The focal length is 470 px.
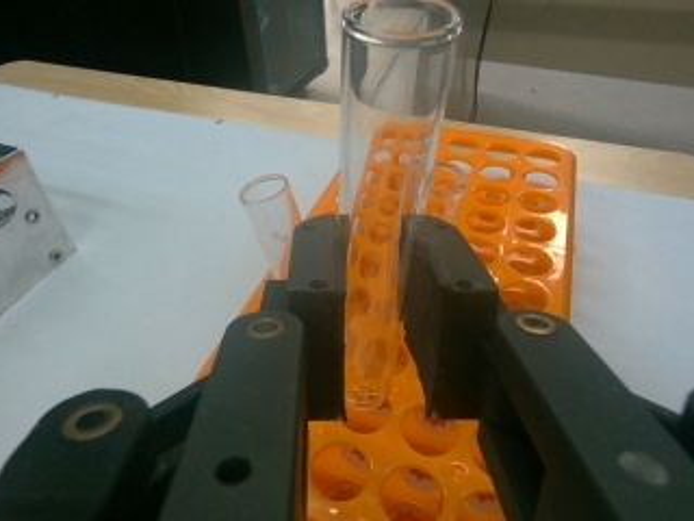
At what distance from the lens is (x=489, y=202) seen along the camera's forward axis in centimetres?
24.1

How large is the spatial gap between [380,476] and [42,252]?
0.24 m

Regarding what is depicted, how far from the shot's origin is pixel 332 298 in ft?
0.25

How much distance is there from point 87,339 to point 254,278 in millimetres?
93

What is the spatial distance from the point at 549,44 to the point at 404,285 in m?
1.47

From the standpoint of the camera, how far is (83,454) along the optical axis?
5.2 centimetres

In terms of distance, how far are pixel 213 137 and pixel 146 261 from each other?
0.500 feet

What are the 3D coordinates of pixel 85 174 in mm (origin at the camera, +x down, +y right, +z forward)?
(-67, -203, 361)

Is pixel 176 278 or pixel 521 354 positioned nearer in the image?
pixel 521 354

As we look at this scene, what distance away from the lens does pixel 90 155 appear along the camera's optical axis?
0.38 metres

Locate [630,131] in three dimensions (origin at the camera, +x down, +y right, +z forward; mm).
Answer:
(-479, 1048, 1757)

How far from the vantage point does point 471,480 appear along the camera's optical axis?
0.14 metres

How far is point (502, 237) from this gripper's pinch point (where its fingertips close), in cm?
12.5

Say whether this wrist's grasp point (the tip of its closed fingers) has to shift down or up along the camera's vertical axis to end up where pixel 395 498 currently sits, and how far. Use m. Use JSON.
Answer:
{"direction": "down", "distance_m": 0.063}

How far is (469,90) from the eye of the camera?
4.873 ft

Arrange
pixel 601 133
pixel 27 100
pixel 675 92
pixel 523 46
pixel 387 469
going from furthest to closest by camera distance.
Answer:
pixel 675 92
pixel 601 133
pixel 523 46
pixel 27 100
pixel 387 469

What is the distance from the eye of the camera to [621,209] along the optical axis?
1.021 ft

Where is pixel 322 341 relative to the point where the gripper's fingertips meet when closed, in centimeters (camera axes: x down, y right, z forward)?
(0.7, -1.1, -3.4)

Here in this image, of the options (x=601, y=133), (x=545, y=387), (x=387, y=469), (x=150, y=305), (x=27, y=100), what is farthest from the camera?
(x=601, y=133)

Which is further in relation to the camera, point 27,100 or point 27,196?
point 27,100

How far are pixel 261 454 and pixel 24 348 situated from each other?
25.1 centimetres

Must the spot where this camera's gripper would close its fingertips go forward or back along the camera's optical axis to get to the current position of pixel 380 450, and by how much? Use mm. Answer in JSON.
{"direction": "forward", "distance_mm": 35}

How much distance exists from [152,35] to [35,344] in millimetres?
1329

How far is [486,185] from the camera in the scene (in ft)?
0.82

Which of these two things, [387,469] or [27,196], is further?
[27,196]

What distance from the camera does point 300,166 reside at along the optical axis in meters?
0.36

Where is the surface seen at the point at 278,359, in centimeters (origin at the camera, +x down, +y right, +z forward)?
(1.4, -0.9, 6.5)
